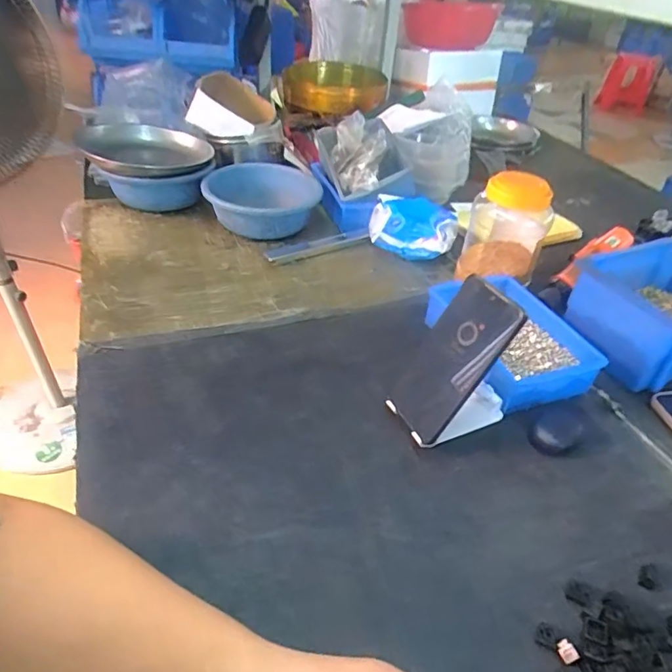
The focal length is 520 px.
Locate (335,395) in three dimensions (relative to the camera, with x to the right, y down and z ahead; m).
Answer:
(-0.001, 0.068, 0.591)

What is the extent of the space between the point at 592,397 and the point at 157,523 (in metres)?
0.504

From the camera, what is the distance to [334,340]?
675mm

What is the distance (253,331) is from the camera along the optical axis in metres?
0.687

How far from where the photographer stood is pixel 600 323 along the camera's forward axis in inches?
26.11

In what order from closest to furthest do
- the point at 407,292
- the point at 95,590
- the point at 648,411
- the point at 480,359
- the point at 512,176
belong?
the point at 95,590, the point at 480,359, the point at 648,411, the point at 512,176, the point at 407,292

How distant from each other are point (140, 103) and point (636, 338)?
1109mm

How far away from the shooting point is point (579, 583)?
0.435 m

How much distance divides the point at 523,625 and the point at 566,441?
0.694 feet

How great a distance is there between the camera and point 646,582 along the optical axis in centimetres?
44.2

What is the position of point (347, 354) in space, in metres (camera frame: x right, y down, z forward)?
(0.014, 0.023, 0.651)

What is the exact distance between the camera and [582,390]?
2.041ft

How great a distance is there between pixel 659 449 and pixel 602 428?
0.213ft

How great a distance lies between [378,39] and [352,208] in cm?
101.4

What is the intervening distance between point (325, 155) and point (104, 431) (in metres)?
0.730

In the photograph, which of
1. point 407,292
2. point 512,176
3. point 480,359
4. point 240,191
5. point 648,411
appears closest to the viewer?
point 480,359

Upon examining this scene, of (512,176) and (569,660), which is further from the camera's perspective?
(512,176)

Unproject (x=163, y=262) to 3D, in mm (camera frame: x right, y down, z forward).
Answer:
(-270, -115, 812)

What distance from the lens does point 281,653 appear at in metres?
0.314

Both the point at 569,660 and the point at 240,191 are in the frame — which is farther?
the point at 240,191

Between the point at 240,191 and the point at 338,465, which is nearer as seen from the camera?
the point at 338,465

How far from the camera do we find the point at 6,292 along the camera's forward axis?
126.2cm

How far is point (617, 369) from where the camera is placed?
65.1 centimetres
